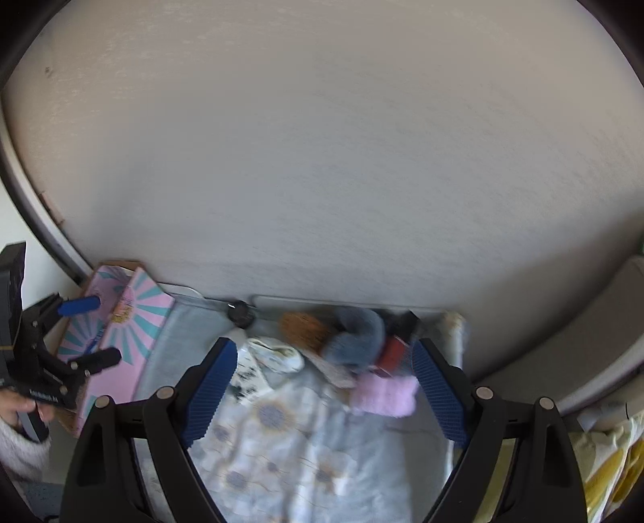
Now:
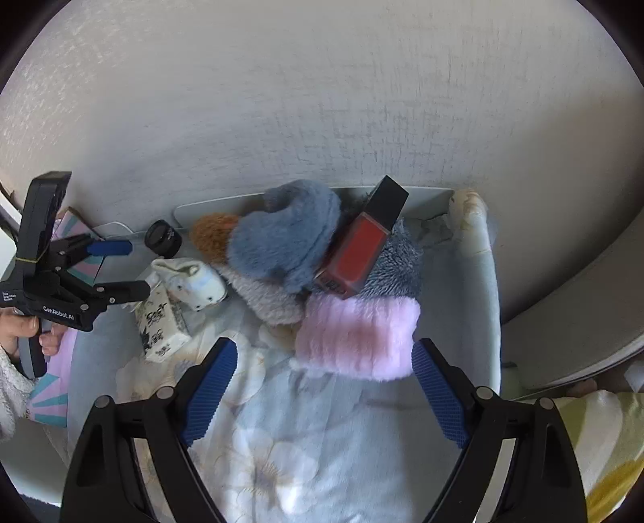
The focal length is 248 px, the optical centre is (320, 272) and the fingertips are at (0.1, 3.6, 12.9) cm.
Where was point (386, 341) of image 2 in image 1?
[400, 396]
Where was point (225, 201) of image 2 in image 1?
[300, 303]
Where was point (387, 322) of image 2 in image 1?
[401, 387]
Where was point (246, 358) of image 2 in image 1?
[315, 404]
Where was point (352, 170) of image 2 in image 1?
[388, 298]
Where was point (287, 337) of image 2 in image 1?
[343, 393]
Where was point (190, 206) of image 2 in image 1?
[269, 299]
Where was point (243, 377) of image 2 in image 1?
[313, 415]
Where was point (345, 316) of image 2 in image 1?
[380, 383]
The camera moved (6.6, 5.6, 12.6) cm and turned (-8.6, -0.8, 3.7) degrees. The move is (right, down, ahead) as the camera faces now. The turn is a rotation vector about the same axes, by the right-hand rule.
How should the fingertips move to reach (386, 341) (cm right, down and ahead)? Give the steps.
Match in image 1: (400, 396)
Lens distortion: too large to triangulate
Estimated depth ≈ 13.9 cm
Right of the camera ≈ 3.9 cm
Down from the camera ≈ 4.1 cm
From the fingertips = (right, down, depth) - fingertips = (3.9, 4.1, 13.9) - (0.1, 3.6, 12.9) = (3.8, 0.5, 1.0) cm
Between the fingers? maybe
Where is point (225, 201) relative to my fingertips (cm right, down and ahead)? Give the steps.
Match in image 1: (300, 303)
Lens distortion: too large to triangulate
Estimated depth ≈ 20.1 cm
Right of the camera ≈ -8.4 cm
Down from the camera ≈ -6.2 cm
From the fingertips = (right, down, depth) - fingertips = (-8.4, -6.2, 20.1) - (0.1, 3.6, 12.9) = (-8.5, -9.8, 7.2) cm
Between the fingers? no
